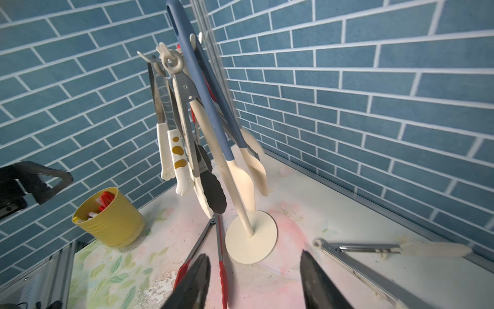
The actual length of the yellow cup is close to 17.5 centimetres.
